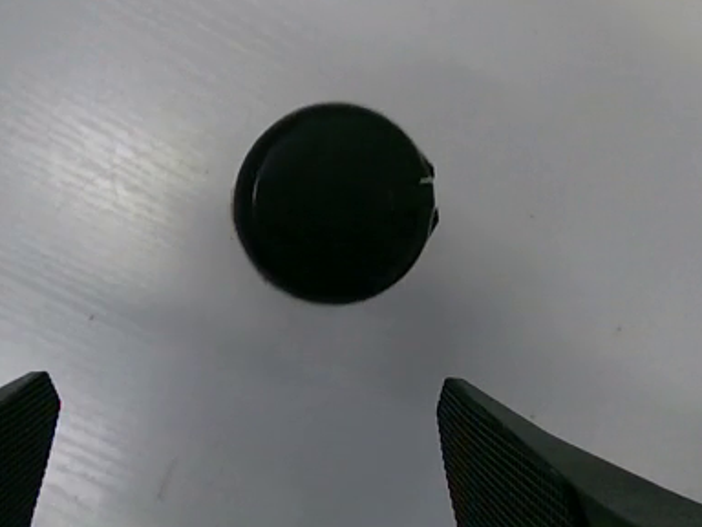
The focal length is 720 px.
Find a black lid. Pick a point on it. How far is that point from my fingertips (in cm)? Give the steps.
Where the fingertips would meet: at (243, 388), depth: about 14.9 cm
Black lid: at (333, 196), depth: about 14.0 cm
Ahead = object depth - fingertip depth = 14.0 - 14.9 = -0.9 cm
Right of the fingertips: about 1.8 cm
Down from the fingertips: about -3.8 cm
Straight-line distance = sqrt(ahead^2 + right^2 + down^2) = sqrt((-0.9)^2 + 1.8^2 + (-3.8)^2) = 4.3 cm
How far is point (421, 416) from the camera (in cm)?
25.3
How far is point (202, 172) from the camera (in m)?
0.24
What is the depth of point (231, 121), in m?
0.24
